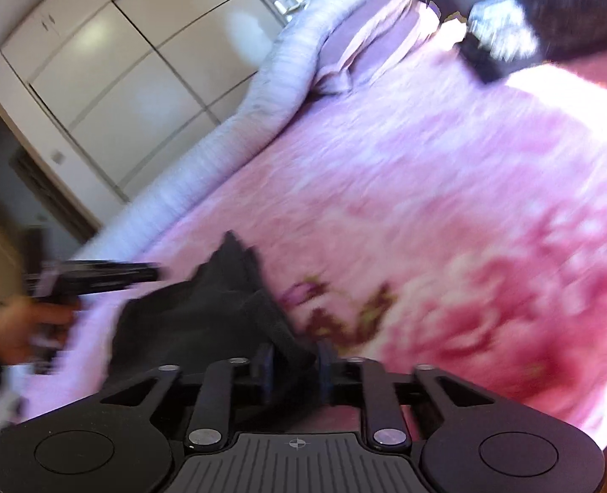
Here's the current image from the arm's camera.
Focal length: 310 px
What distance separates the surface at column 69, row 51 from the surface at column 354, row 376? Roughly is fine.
226 centimetres

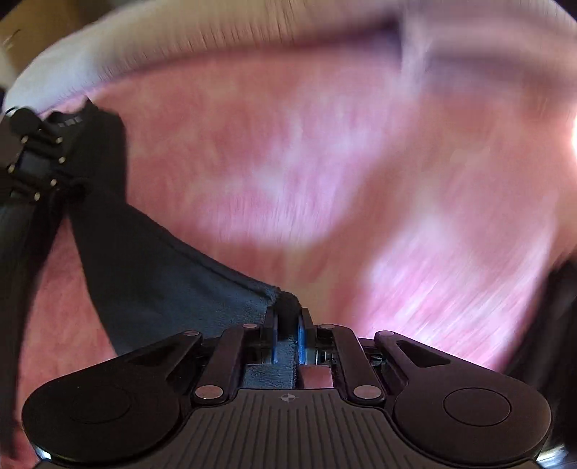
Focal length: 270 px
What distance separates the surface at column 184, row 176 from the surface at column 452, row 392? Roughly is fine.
28 centimetres

